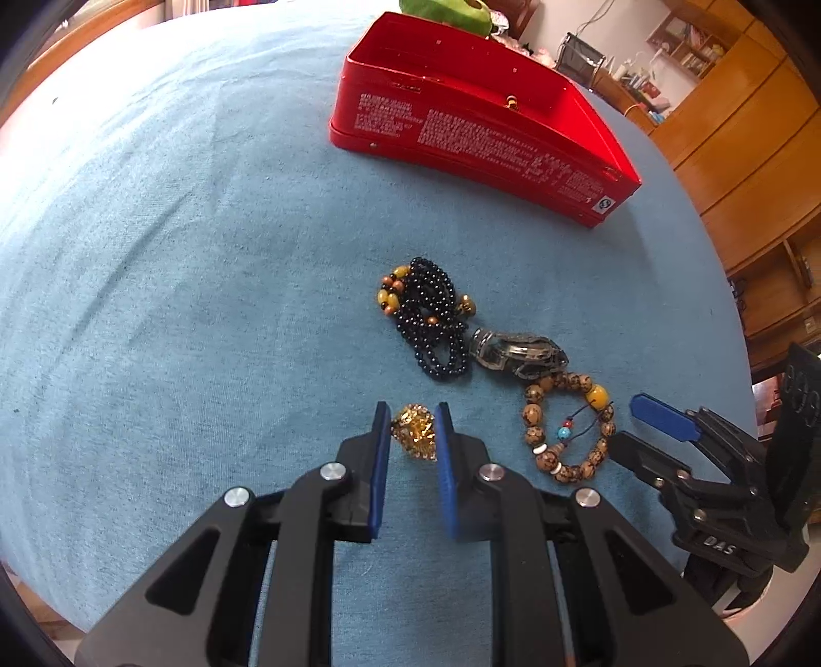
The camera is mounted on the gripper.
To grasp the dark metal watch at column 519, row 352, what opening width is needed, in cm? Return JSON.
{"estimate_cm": 2.2}
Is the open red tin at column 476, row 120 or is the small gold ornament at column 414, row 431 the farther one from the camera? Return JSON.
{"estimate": "open red tin"}
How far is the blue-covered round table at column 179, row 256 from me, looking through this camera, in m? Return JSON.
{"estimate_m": 0.133}
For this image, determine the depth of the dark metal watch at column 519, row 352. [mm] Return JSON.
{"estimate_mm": 153}
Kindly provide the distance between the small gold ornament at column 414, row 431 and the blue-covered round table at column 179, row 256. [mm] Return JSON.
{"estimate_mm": 151}
